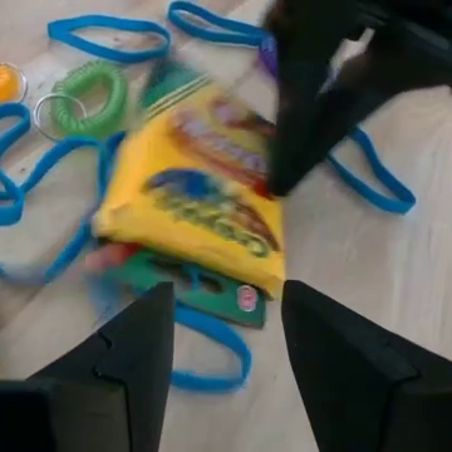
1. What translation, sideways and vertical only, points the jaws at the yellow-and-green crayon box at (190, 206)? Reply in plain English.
The gripper is lined up with the yellow-and-green crayon box at (190, 206) once it moves 0.4 inches left and 0.3 inches up.
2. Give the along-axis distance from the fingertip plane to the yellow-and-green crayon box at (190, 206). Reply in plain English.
In the gripper's forward direction, the gap from the tips to the yellow-and-green crayon box at (190, 206) measures 2.3 inches.
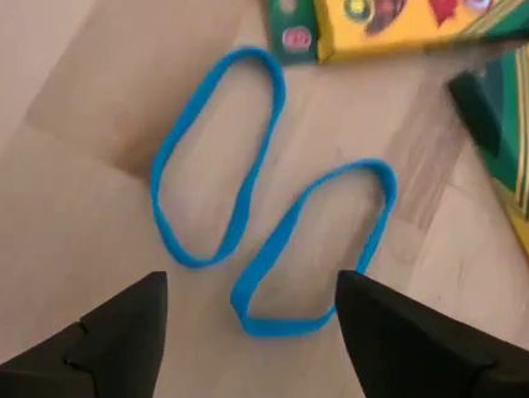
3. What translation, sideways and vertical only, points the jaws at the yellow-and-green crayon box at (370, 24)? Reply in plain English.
The gripper is lined up with the yellow-and-green crayon box at (370, 24) once it moves 1.7 inches right and 2.8 inches up.
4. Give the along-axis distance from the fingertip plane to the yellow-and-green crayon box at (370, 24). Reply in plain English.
In the gripper's forward direction, the gap from the tips to the yellow-and-green crayon box at (370, 24) measures 2.1 inches.
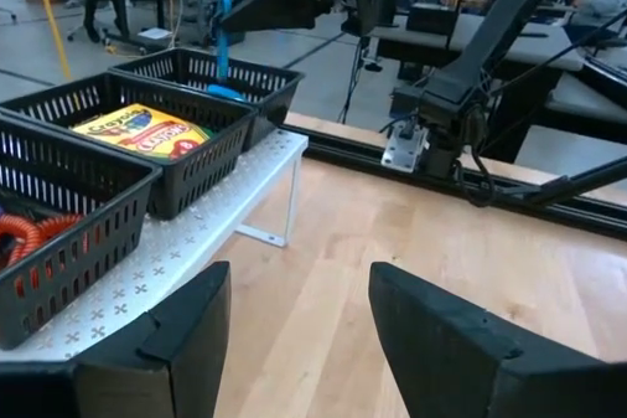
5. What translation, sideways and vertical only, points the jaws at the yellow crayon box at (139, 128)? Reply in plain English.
The gripper is lined up with the yellow crayon box once it moves 4.1 inches left and 0.3 inches up.
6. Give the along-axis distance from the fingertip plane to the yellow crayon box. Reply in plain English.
In the gripper's forward direction, the gap from the tips to the yellow crayon box measures 8.0 inches.
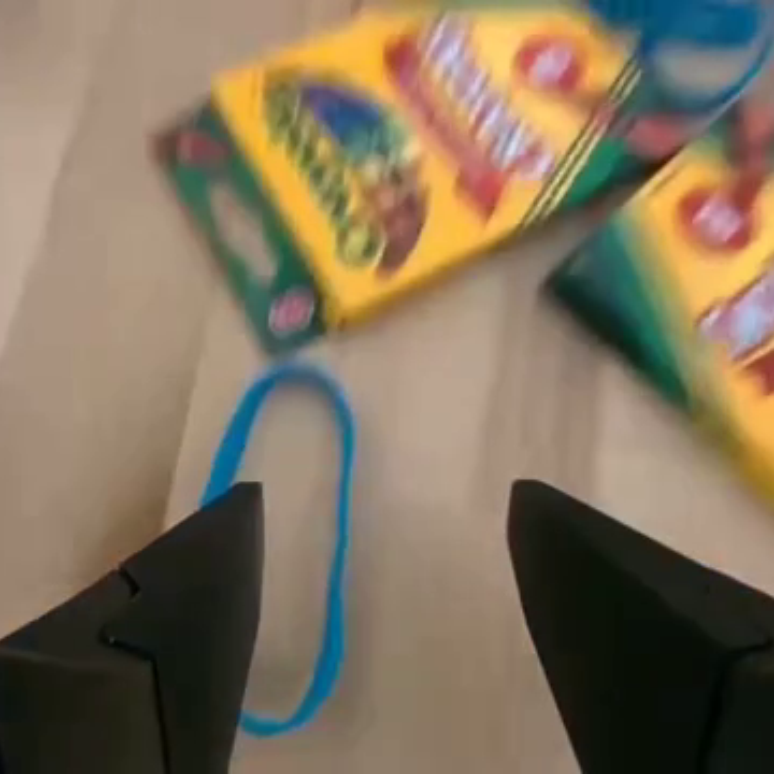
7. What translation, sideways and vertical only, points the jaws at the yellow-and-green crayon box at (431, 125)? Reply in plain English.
The gripper is lined up with the yellow-and-green crayon box at (431, 125) once it moves 0.7 inches right and 2.2 inches up.
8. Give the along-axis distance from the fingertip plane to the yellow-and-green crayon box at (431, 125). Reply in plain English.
In the gripper's forward direction, the gap from the tips to the yellow-and-green crayon box at (431, 125) measures 3.3 inches.
